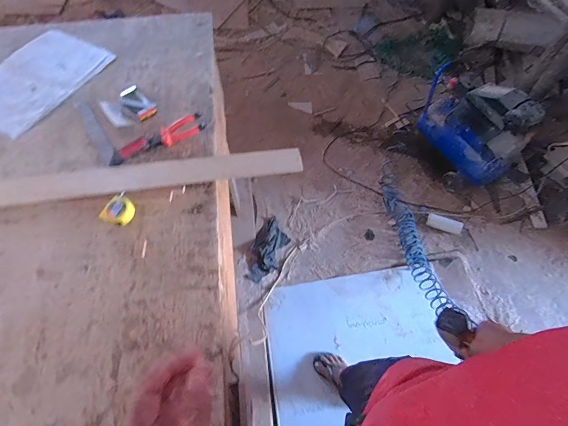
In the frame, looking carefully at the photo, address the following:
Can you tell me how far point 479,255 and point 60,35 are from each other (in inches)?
73.74

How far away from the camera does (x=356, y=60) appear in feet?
7.14

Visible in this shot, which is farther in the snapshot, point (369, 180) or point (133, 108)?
point (369, 180)

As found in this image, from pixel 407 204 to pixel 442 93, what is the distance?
57.1 cm

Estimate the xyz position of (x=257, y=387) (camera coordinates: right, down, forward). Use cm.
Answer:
(-10.5, 69.0, 130.2)

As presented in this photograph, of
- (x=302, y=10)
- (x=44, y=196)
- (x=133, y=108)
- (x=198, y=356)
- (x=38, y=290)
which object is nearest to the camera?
(x=198, y=356)

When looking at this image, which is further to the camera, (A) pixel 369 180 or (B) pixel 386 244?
(A) pixel 369 180

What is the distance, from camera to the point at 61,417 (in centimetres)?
61.5

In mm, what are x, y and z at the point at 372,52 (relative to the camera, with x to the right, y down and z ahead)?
(603, -1088, 2228)

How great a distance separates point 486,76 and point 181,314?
7.723 feet

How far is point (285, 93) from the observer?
2.02 meters

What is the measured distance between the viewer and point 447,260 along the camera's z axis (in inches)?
58.82

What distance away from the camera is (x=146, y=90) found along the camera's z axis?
100.7 centimetres

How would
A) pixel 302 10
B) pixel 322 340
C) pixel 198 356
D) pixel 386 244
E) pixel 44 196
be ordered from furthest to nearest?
pixel 302 10 > pixel 386 244 > pixel 322 340 > pixel 44 196 > pixel 198 356

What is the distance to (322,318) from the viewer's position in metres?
1.41

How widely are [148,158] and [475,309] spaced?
1.37 m

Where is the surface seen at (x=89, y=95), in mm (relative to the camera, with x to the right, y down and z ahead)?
(-575, -347, 971)

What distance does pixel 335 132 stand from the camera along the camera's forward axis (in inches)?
78.17

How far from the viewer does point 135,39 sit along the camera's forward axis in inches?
43.34

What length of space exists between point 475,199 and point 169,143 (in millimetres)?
1489

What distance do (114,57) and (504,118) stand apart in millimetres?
1496

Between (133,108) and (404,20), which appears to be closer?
(133,108)

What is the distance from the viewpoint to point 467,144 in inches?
60.78
